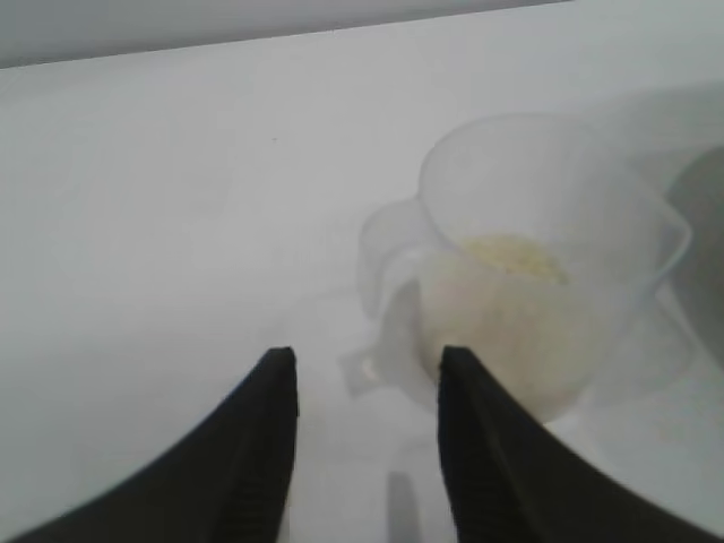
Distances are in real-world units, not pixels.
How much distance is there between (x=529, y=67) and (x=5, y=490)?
33.0 cm

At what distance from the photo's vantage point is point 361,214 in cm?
26.6

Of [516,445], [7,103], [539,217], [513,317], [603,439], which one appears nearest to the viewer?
[516,445]

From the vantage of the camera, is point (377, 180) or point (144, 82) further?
point (144, 82)

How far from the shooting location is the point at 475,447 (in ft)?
0.301

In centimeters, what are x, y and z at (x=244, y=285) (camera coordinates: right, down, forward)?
(-5.0, 1.2, 23.6)

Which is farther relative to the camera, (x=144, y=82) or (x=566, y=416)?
(x=144, y=82)

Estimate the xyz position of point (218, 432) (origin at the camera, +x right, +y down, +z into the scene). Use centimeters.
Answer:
(-2.2, 2.6, 8.6)

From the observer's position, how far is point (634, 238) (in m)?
0.255

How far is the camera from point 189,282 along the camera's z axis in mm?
237

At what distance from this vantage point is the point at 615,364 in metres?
0.210

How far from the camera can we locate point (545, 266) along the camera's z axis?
244 millimetres

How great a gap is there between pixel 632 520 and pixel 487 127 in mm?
268

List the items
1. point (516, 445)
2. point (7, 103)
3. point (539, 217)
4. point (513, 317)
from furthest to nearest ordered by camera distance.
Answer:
point (7, 103) > point (539, 217) > point (513, 317) > point (516, 445)

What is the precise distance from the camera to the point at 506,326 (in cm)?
22.2

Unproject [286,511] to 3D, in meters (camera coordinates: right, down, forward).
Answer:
(-0.025, 0.076, 0.174)

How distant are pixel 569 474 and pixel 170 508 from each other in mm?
49

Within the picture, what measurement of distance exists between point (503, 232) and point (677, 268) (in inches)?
2.79

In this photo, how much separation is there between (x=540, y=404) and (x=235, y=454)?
0.143 metres

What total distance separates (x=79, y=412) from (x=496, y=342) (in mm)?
147

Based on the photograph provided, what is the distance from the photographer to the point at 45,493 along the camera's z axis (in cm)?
17.7

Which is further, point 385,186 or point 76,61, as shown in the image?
point 76,61

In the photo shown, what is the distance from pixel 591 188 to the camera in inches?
10.91
